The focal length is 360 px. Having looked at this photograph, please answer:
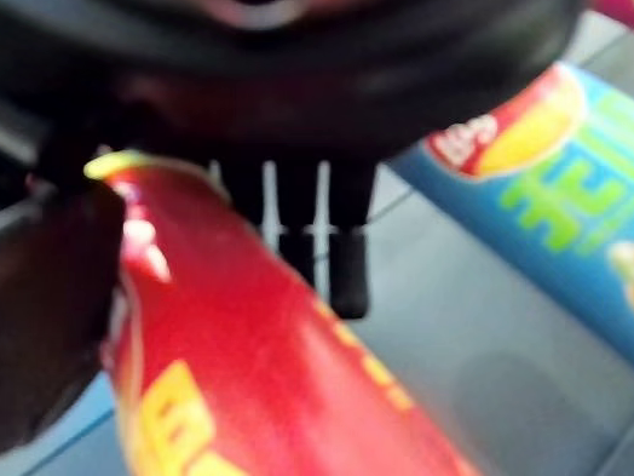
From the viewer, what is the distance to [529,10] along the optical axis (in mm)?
52

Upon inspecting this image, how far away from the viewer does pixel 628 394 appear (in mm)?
204

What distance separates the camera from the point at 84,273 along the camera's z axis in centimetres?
6.4

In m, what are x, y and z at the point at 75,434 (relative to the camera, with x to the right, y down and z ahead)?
(-0.129, 0.105, 0.187)

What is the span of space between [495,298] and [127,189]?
214 millimetres

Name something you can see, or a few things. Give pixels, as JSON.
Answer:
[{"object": "red can", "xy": [270, 419]}, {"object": "blue can", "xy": [560, 212]}]

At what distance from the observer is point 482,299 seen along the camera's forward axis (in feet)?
0.747

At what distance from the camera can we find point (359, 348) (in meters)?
0.073

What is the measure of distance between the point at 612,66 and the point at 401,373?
0.326m

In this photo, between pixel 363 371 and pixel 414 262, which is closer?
pixel 363 371

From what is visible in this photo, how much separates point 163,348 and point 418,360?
0.173 m

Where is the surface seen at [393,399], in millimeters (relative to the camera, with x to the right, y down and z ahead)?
(13, 28, 65)

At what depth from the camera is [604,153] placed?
0.112 m

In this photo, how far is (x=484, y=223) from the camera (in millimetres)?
135

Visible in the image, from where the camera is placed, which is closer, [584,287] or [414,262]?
[584,287]

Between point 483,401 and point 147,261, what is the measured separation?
19.4cm

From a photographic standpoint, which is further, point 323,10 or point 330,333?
point 330,333

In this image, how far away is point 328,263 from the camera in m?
0.125
